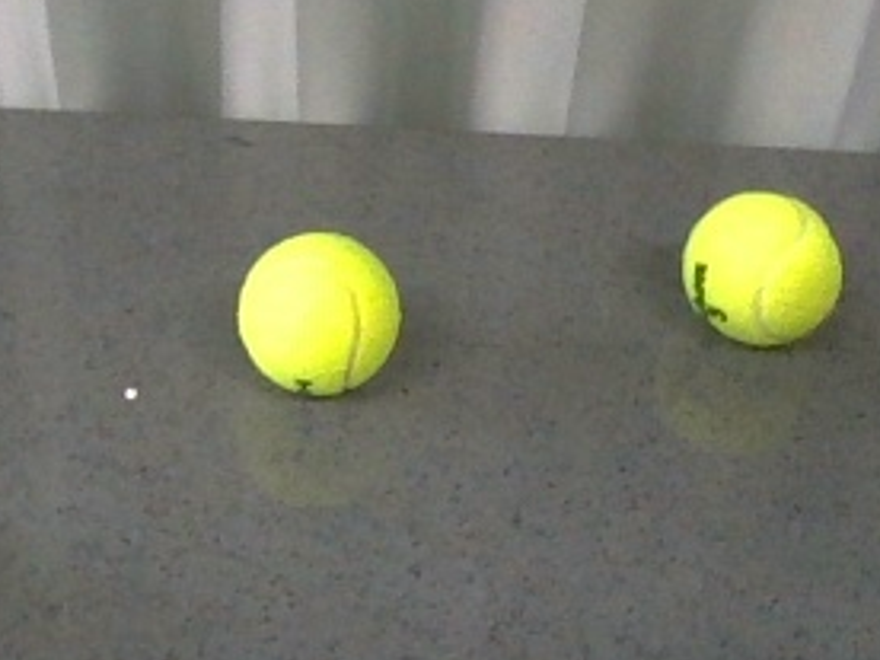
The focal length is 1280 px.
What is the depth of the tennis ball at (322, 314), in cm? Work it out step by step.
Physical size ≈ 6.5 cm
Edges: (240, 314), (400, 314)
Size in the image = 400 - 240 = 160 px
Depth = focal length · physical size / size in the image = 1280 · 6.5 / 160 = 52.0 cm
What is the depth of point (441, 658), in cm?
42.5
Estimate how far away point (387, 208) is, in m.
0.675
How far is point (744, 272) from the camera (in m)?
0.556
